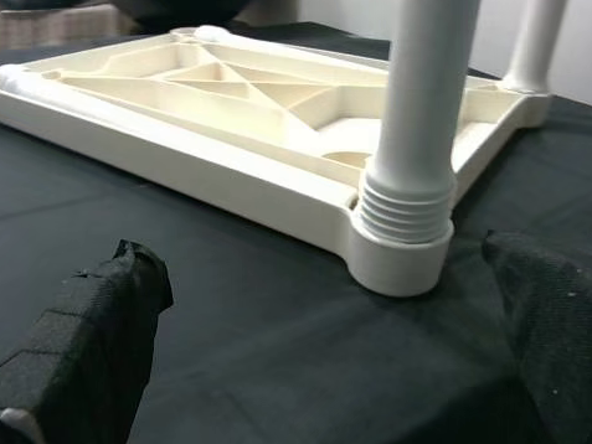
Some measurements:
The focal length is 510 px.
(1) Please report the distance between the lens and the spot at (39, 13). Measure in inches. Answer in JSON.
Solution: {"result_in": 45.7}
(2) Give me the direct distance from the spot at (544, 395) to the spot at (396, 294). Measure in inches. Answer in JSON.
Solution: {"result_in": 7.8}
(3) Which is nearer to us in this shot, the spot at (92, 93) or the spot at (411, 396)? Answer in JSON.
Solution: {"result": "spot at (411, 396)"}
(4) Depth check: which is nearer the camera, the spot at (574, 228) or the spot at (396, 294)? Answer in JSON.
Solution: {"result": "spot at (396, 294)"}
